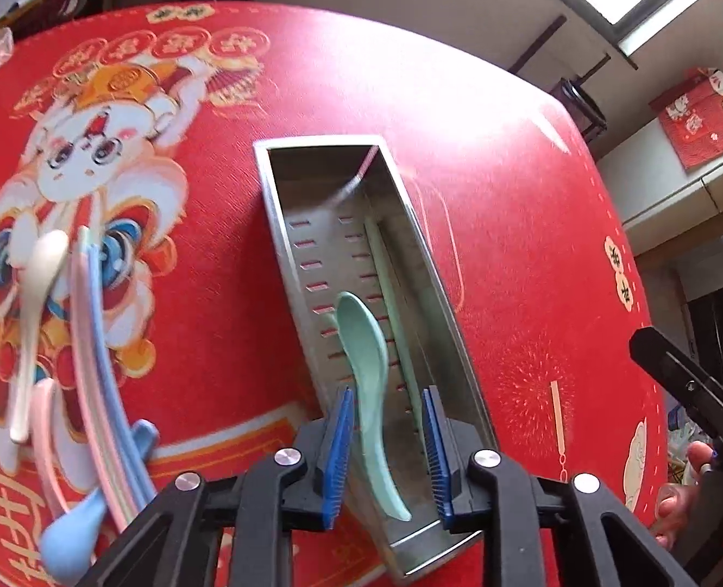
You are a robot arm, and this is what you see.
Query: distance camera the surface at (464, 56)
Write numbers in words.
Result: Forty-four centimetres
Query: Give the 3D distance separating the surface at (484, 193) and the surface at (461, 249). Write numbers in words.
Result: Eight centimetres
Query: 80 centimetres: is the surface at (484, 193) farther than that from the camera?
Result: No
